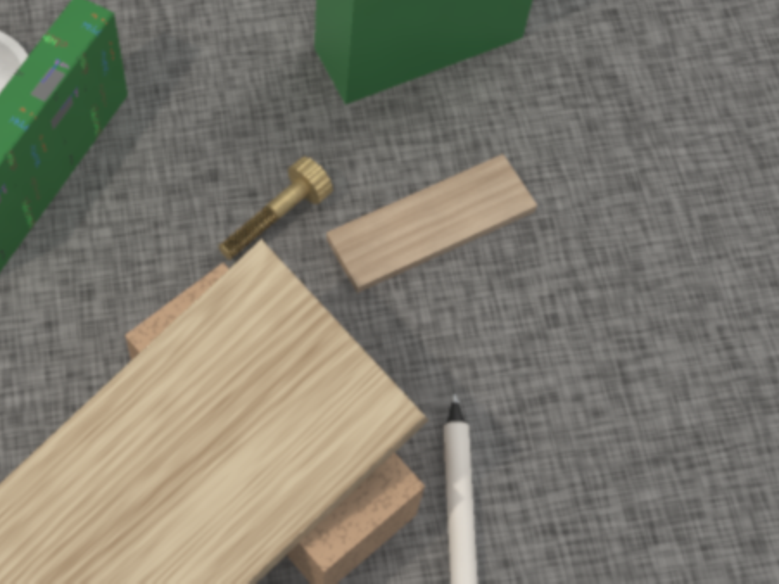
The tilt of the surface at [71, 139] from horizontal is 90°.
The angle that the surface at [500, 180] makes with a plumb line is 90°.
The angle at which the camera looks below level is 65°.
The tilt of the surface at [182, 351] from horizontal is 18°.
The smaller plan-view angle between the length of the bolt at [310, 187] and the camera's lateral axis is 46°.
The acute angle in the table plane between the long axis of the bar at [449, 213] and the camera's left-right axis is 28°.
